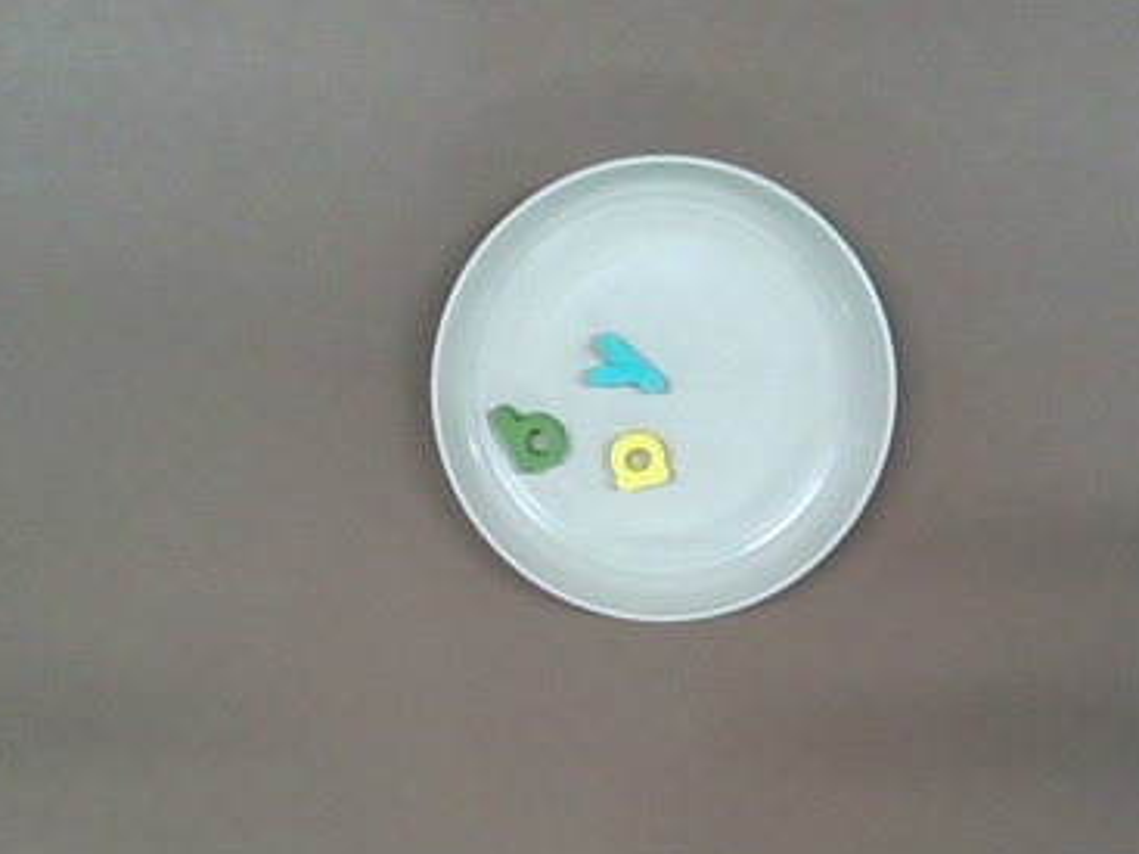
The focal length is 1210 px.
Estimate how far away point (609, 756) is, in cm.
58.7
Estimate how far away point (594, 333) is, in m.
0.522
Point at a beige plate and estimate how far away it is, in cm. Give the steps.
Pixel: (771, 517)
Edge pixels: (434, 368), (894, 410)
Apparent size = sqrt((894 - 434)^2 + (410 - 368)^2) = 462 px
True size: about 19.8 cm
Distance = focal length * true size / apparent size = 1210 * 19.8 / 462 = 51.9 cm
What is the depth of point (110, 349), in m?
0.526
